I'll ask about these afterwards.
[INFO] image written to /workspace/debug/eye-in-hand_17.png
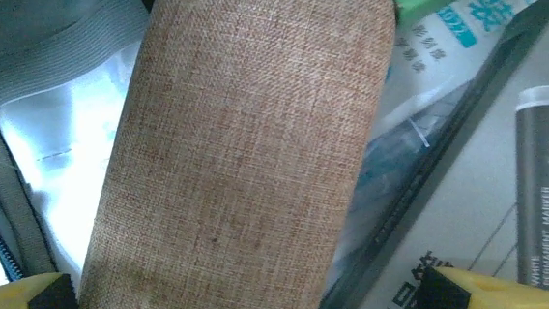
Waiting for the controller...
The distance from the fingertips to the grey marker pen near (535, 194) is 72 millimeters.
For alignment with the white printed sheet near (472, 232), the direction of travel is right.
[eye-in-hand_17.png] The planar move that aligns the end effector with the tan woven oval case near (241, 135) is 2 millimeters left and 37 millimeters up.
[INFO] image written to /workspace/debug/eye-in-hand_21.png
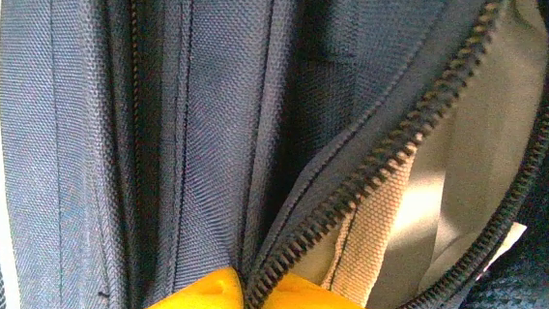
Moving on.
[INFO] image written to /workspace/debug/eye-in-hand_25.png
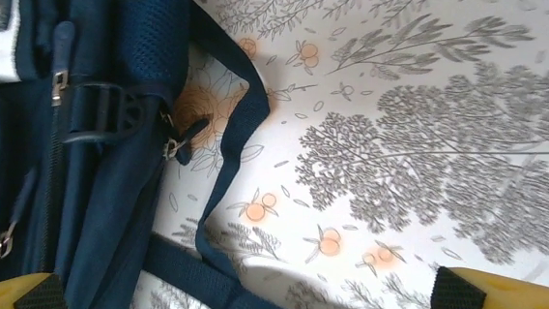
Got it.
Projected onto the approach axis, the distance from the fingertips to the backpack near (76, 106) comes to 102 millimeters.
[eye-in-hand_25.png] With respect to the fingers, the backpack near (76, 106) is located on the left.
